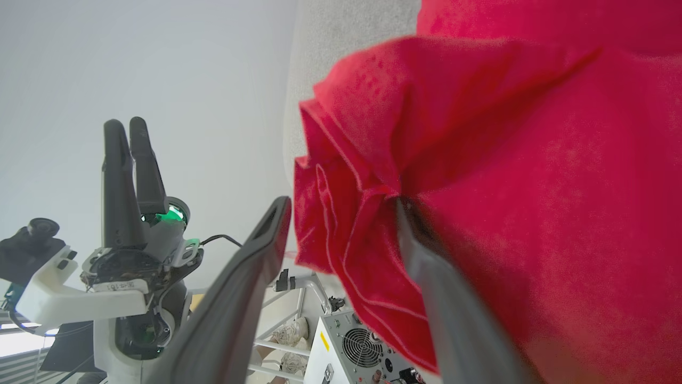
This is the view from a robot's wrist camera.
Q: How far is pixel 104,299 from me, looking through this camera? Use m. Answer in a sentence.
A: Pixel 104,299 has a depth from the camera of 0.155 meters.
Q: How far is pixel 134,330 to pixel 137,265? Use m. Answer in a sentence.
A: The straight-line distance between pixel 134,330 and pixel 137,265 is 0.066 meters.
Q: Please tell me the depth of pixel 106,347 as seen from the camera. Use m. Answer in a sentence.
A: In camera coordinates, pixel 106,347 has a depth of 0.196 meters.
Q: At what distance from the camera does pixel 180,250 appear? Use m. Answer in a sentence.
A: The distance between the lens and pixel 180,250 is 0.208 meters.
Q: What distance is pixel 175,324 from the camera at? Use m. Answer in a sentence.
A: The camera is separated from pixel 175,324 by 0.206 meters.
